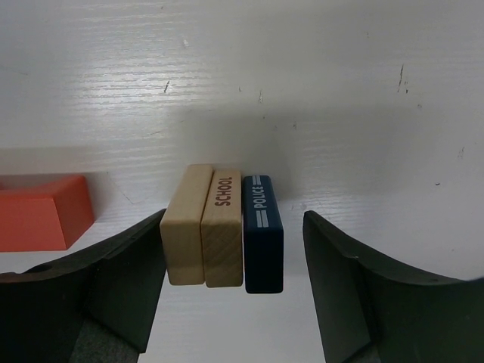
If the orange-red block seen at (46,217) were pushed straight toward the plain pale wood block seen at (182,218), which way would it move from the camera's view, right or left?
right

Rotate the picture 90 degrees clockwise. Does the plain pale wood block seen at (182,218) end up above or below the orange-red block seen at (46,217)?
below

